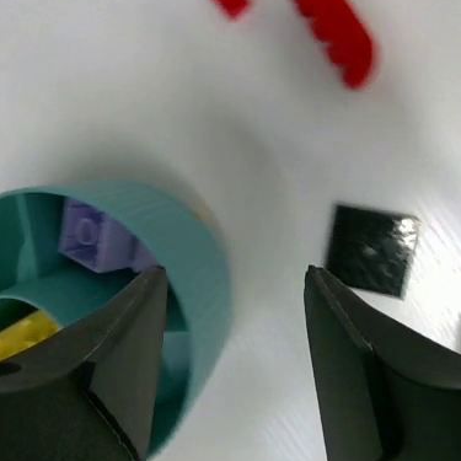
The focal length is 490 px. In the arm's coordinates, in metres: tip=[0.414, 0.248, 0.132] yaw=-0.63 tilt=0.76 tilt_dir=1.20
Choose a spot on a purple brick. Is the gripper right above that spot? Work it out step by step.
Purple brick: pixel (94, 240)
Spot straight below the gripper: (295, 211)
Gap right in the image ≈ -0.088 m
Gap up in the image ≈ -0.005 m
Image right, in the arm's axes = (cos(yaw), sin(yaw)) = (cos(-0.63), sin(-0.63)) = (0.808, -0.589)
Image up, in the arm's axes = (-sin(yaw), cos(yaw)) = (0.589, 0.808)
Move = gap right * image right + gap up * image up = -0.088 * (0.808, -0.589) + (-0.005) * (0.589, 0.808) = (-0.074, 0.048) m
Goal = tip + move = (0.414, 0.248) + (-0.074, 0.048) = (0.340, 0.296) m
Distance to move = sqrt((-0.074)^2 + 0.048^2) = 0.088 m
Lined up (within 0.02 m)? 0.088 >= 0.02, so no
